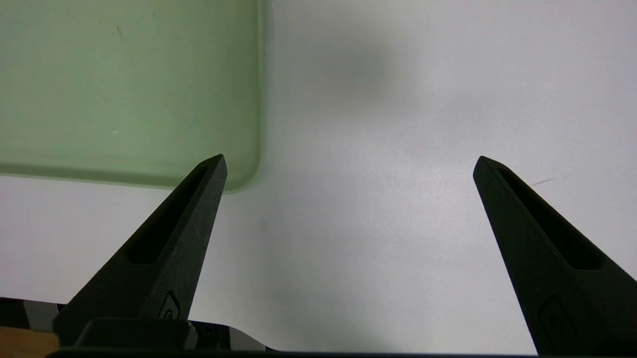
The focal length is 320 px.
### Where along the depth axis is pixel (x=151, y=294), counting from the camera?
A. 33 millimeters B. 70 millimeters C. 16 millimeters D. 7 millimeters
B. 70 millimeters

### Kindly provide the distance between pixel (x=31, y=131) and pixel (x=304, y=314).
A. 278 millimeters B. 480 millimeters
A. 278 millimeters

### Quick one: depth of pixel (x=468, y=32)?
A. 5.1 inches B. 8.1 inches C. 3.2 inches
B. 8.1 inches

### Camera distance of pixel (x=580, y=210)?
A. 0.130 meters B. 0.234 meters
B. 0.234 meters

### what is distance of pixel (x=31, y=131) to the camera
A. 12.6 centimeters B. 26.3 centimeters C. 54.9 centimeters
B. 26.3 centimeters

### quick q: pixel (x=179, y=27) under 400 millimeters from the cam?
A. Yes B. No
A. Yes

